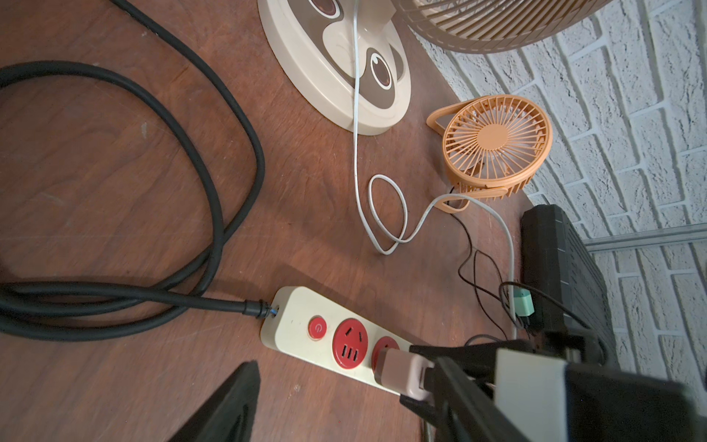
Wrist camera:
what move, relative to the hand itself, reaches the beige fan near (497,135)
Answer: About 7.8 inches to the right, 1.6 inches up and 11.2 inches forward.
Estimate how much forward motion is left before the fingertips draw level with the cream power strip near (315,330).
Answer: The cream power strip: 2.8 inches.
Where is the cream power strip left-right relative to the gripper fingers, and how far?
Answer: 1.0 inches to the left, roughly.
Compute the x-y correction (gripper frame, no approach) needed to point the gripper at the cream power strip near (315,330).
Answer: The sideways and vertical offset from the gripper's axis to the cream power strip near (315,330) is 1.0 inches to the left and 2.3 inches down.
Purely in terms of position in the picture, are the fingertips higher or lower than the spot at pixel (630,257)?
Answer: The fingertips are lower in the picture.
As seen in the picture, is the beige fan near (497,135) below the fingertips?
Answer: No.
